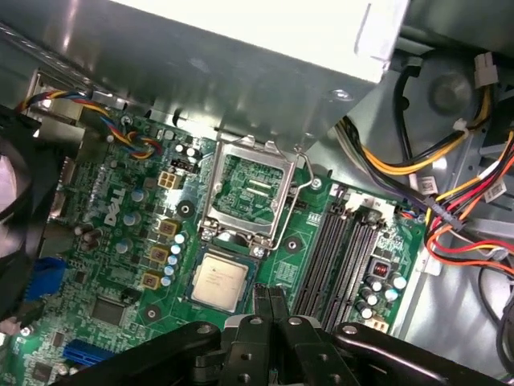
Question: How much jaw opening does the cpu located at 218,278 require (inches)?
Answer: Looks like 1.3 in.

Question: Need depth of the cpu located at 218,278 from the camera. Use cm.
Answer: 20.7 cm or so.

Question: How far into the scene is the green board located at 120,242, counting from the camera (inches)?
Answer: It's roughly 8.4 in from the lens.

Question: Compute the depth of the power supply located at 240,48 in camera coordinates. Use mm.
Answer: Approximately 74 mm.

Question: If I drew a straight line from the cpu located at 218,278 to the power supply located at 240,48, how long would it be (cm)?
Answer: About 16.0 cm.

